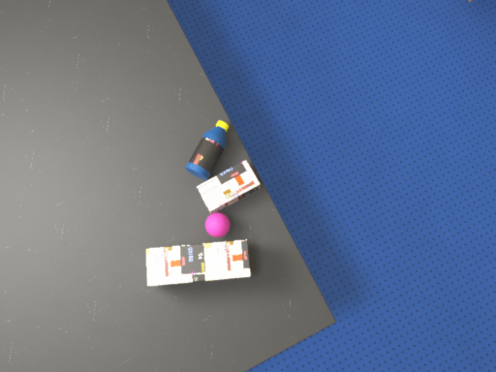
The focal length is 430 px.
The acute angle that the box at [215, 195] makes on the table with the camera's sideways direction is 29 deg.
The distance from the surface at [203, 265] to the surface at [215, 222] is 11 cm.
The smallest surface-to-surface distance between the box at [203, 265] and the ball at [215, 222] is 2 cm.
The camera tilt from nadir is 13 deg.
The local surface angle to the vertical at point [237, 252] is 90 deg.
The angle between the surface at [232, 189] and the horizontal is 0 deg.
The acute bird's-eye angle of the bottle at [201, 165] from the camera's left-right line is 64 deg.
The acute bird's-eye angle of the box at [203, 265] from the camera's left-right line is 5 deg.
